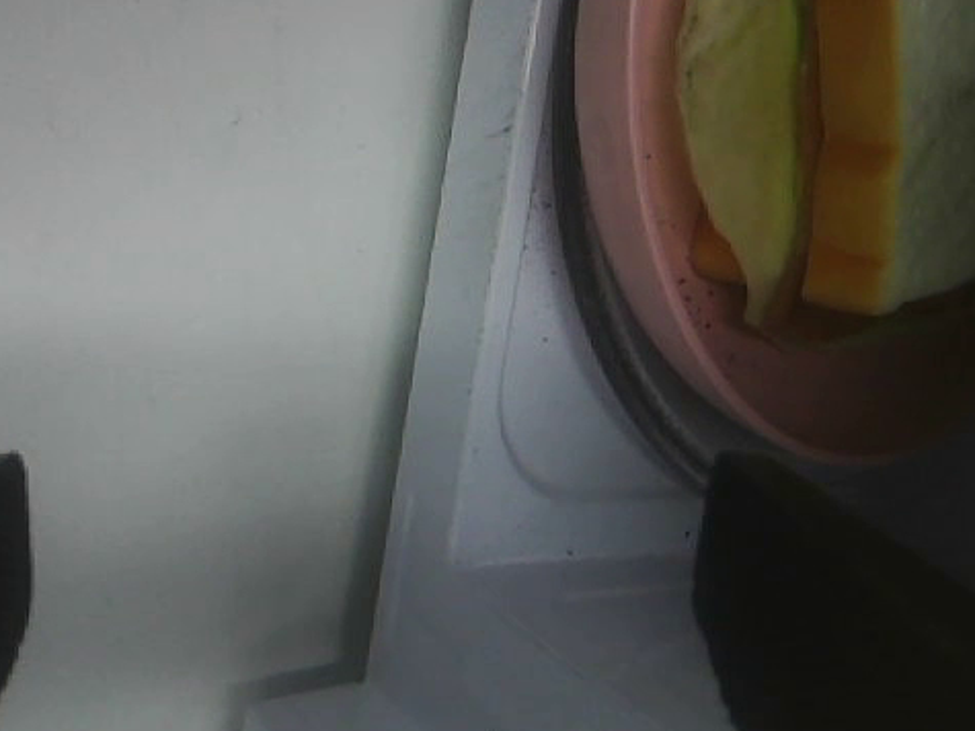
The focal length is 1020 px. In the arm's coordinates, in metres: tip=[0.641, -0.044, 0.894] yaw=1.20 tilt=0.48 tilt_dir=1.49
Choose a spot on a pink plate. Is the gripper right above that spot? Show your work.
Pink plate: at (865, 403)
Spot straight below the gripper: (83, 260)
Error right in the picture ≈ 0.191 m
Error up in the picture ≈ -0.041 m
Picture right, in the arm's axes = (cos(yaw), sin(yaw)) = (cos(1.20), sin(1.20)) = (0.362, 0.932)
Picture up, in the arm's axes = (-sin(yaw), cos(yaw)) = (-0.932, 0.362)
Move = error right × picture right + error up × picture up = 0.191 × (0.362, 0.932) + (-0.041) × (-0.932, 0.362) = (0.107, 0.163) m
Target = tip + move = (0.641, -0.044) + (0.107, 0.163) = (0.748, 0.119) m
Distance to move = √(0.107² + 0.163²) = 0.195 m
Lined up (within 0.02 m)? 0.195 ≥ 0.02, so no
